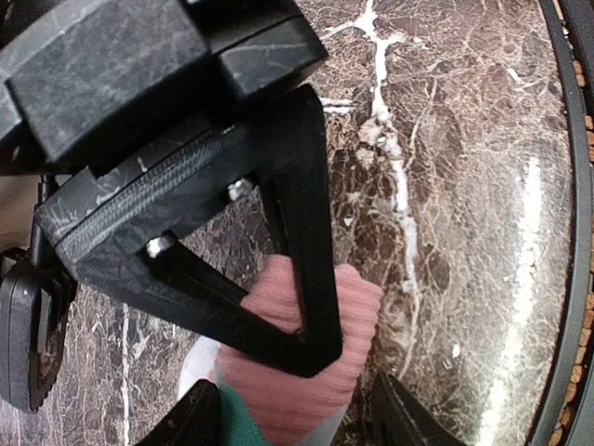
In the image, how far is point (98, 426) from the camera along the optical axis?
0.17 m

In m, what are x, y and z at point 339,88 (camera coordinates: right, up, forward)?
(0.027, 0.073, 0.160)

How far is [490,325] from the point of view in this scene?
0.10 m

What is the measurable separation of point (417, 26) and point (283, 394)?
7.60 inches

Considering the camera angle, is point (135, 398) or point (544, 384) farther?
point (135, 398)

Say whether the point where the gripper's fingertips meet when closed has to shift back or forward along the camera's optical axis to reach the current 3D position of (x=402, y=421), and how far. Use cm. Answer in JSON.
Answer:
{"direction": "back", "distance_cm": 2.9}

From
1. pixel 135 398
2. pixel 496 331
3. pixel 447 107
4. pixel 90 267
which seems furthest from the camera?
pixel 135 398

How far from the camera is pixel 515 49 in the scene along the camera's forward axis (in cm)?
12.2

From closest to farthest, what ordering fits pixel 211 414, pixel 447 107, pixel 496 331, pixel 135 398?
1. pixel 211 414
2. pixel 496 331
3. pixel 447 107
4. pixel 135 398

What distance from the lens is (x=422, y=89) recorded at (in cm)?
13.9

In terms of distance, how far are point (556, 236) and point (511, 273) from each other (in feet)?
0.09

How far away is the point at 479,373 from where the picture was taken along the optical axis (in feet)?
0.32

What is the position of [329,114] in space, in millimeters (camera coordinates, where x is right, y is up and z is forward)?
(20, 57, 158)

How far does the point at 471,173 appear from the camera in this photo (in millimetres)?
120

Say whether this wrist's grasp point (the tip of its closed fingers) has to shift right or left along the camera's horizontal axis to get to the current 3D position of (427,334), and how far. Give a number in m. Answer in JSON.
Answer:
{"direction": "right", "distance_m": 0.051}

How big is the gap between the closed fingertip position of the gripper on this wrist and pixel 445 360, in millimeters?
60

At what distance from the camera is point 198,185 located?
6.0 centimetres

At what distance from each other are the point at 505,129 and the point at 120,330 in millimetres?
244

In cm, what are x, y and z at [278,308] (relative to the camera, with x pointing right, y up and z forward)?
(-0.3, -2.4, 9.0)

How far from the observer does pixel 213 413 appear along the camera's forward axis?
0.08 m

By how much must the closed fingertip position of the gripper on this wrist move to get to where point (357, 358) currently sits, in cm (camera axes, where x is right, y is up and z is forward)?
(2.0, 0.8, 0.5)

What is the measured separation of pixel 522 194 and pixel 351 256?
8.0 cm

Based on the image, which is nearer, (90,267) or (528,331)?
(90,267)

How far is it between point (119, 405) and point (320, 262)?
18.3cm

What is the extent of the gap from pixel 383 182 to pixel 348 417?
10.2cm

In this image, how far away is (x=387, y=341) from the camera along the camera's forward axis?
117mm
